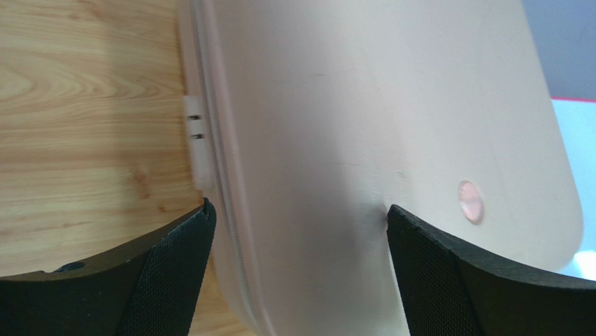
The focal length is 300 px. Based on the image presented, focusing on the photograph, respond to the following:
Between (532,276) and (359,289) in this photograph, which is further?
(359,289)

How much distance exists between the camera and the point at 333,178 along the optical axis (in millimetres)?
143

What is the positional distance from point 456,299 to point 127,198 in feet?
0.96

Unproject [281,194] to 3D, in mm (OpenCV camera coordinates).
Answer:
(-10, 11, 141)

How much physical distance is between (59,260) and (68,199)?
52mm

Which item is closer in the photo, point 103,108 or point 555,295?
point 555,295

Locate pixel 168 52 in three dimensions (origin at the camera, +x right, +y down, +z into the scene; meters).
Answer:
(-0.150, -0.133, 0.335)

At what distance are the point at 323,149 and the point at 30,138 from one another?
26.6cm

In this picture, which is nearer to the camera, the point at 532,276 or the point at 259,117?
the point at 532,276

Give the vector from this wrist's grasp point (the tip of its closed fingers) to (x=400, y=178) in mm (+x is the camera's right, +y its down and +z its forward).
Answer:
(53, -15, 12)

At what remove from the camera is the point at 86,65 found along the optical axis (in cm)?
28.8

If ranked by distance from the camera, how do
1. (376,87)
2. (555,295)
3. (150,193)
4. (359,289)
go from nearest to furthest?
(555,295) < (359,289) < (376,87) < (150,193)

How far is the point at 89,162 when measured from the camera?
0.899 feet

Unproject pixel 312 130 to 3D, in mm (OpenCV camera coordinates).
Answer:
(5, -19, 145)

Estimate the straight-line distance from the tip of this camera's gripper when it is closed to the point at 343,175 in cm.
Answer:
2.7

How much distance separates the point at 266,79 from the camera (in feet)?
0.49

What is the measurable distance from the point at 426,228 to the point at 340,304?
0.179 feet

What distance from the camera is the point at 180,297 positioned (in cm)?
10.6

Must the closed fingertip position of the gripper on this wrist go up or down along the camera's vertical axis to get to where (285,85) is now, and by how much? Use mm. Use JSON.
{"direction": "up", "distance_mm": 61}

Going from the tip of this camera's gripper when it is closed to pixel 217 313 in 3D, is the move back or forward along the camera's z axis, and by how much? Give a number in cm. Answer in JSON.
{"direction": "forward", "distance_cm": 16.3}

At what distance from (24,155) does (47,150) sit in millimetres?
16

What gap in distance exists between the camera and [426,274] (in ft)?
0.33

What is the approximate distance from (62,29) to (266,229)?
0.988ft

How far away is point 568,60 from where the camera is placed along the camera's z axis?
66.6 centimetres

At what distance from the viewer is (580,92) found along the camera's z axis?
68.1 centimetres

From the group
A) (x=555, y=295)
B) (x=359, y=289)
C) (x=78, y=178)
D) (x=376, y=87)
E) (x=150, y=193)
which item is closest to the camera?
(x=555, y=295)

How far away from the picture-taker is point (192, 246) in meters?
0.12
